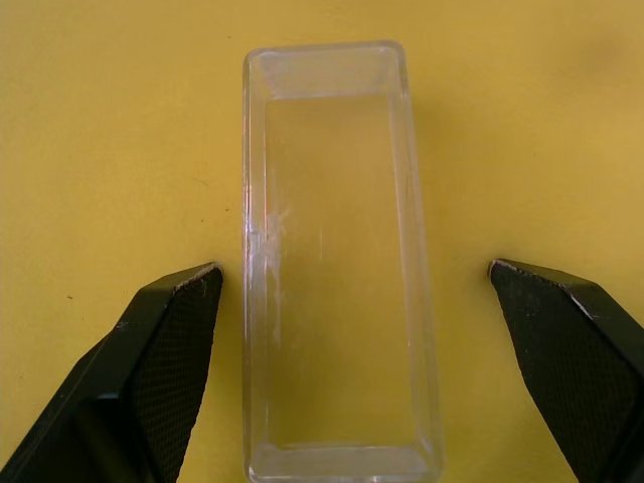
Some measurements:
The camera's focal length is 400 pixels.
**Question:** How far does the point at x=117, y=208 lie from the point of view of this shot? [cm]
**Answer:** 10.8 cm.

**Question:** Say the depth of the point at x=88, y=295. [cm]
**Answer:** 10.4 cm.

**Question:** Find the depth of the point at x=433, y=381. [cm]
**Answer:** 9.3 cm.

**Question:** Can you tell how far the point at x=447, y=162 is from the camera? [cm]
**Answer:** 10.8 cm.

**Question:** What's the distance to the point at x=350, y=458 from the camera position? [cm]
**Answer:** 8.7 cm.

**Question:** Please determine how far apart the point at x=117, y=208 and the point at x=350, y=458 are. [cm]
**Answer:** 8.8 cm.

**Question:** What's the range from the camera to the point at x=140, y=323? [cm]
**Answer:** 6.6 cm.

**Question:** Any idea how far the point at x=140, y=323 is from the point at x=569, y=332? [cm]
**Answer:** 7.6 cm.

